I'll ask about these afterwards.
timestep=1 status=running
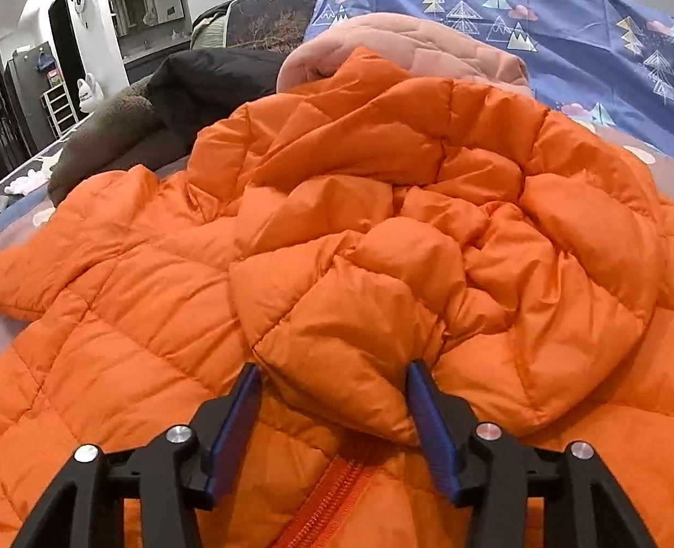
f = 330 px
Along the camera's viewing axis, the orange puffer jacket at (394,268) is 11.1 cm out.
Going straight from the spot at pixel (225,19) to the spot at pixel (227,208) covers 141.4 cm.
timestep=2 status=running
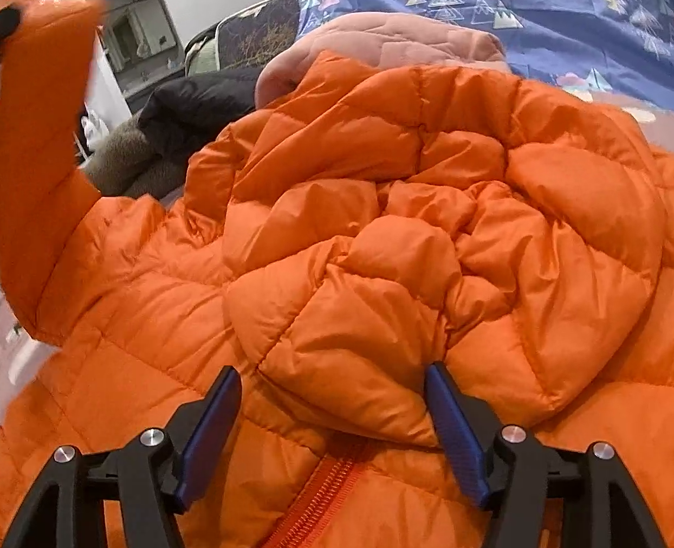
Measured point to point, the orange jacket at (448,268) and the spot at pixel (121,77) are 386.6 cm apart.
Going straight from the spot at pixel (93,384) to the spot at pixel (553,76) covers 95.7 cm.
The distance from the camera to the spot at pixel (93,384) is 13.0 cm.
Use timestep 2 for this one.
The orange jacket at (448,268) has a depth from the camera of 11.8 cm.
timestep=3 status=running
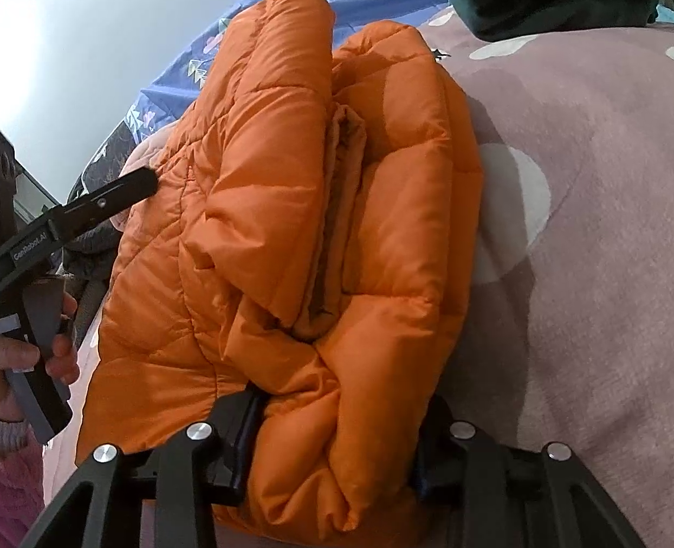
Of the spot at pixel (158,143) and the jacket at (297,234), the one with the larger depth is the spot at pixel (158,143).
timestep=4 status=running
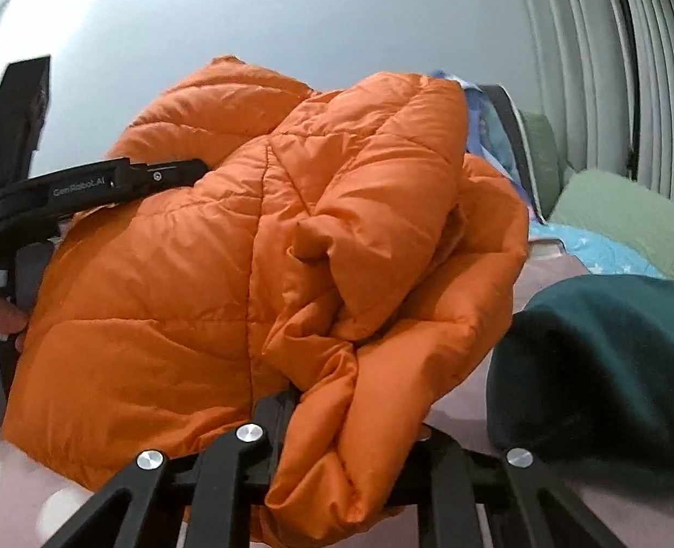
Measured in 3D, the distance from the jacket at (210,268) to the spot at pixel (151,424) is 5.6 cm.
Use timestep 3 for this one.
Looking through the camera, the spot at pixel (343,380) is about 8.1 cm away.
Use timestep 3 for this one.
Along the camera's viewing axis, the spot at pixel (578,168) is 9.1 cm out.
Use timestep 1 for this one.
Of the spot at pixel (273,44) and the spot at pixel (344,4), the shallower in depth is the spot at pixel (344,4).
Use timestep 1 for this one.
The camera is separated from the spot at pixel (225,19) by 106.3 cm.
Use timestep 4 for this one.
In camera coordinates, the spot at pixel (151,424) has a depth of 8.9 cm.
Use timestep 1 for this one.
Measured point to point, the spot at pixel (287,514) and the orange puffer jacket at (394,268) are 8.6 cm apart.
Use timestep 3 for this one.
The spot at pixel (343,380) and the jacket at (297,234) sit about 4.2 cm from each other.
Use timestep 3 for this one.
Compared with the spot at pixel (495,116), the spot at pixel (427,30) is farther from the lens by 36.6 cm.
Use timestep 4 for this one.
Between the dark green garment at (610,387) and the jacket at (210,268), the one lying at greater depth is the dark green garment.
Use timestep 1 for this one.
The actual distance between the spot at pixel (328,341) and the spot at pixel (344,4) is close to 115.6 cm.
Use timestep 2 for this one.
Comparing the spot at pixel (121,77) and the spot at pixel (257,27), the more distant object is the spot at pixel (121,77).
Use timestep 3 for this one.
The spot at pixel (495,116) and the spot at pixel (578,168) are 6.0 cm apart.
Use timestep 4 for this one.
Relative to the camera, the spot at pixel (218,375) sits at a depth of 9.9 cm.
